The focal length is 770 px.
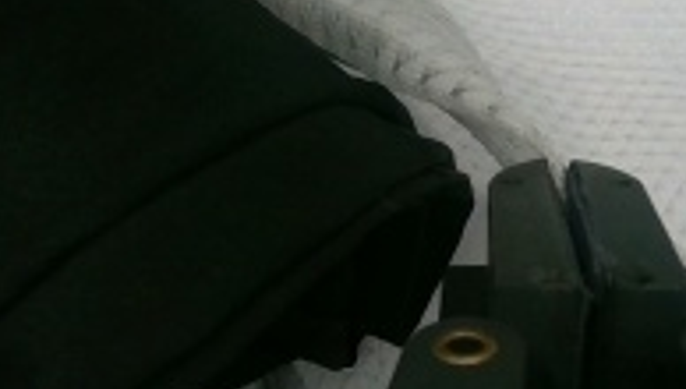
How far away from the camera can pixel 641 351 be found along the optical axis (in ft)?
0.242

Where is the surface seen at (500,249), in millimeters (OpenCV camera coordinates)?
(17, 6, 84)

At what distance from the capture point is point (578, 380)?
7.8cm

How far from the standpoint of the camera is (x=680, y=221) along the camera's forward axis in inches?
8.15

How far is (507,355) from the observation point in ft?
0.227

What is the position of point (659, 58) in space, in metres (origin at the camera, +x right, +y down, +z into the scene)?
(0.100, -0.043, 0.229)

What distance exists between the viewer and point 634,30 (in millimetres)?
233

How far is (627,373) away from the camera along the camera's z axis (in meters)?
0.075

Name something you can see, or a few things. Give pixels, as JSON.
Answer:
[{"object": "garment", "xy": [12, 160]}]

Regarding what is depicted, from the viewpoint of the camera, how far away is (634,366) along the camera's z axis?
0.244 ft

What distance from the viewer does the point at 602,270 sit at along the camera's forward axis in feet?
0.251
